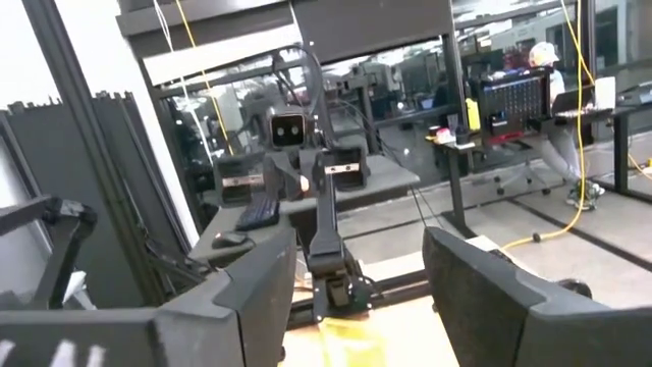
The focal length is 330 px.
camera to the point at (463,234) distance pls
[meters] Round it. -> In camera coordinates, the point at (463,234) has a depth of 2.7 m.
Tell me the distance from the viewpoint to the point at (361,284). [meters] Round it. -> From the viewpoint of this photo, the point at (361,284) is 0.7 m away.
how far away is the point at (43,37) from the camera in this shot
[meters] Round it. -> In this image, the depth of the point at (43,37) is roughly 0.5 m.
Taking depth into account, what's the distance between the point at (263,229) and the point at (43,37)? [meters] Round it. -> The real-world distance between the point at (263,229) and the point at (43,37) is approximately 0.7 m.
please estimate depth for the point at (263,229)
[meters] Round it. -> From where the picture was taken, the point at (263,229) is about 1.1 m away.
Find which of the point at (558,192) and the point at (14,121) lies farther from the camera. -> Looking at the point at (558,192) and the point at (14,121), the one further back is the point at (558,192).
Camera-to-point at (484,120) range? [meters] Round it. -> The z-distance from the camera to the point at (484,120) is 2.2 m.
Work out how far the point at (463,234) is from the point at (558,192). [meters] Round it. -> The segment joining the point at (463,234) and the point at (558,192) has a length of 1.2 m.
